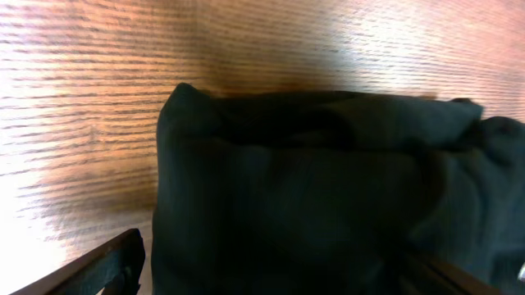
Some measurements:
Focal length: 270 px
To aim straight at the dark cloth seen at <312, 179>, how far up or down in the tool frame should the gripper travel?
Up 0.022 meters
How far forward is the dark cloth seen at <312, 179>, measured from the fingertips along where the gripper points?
Around 0.007 meters
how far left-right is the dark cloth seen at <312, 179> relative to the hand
Right 0.018 meters
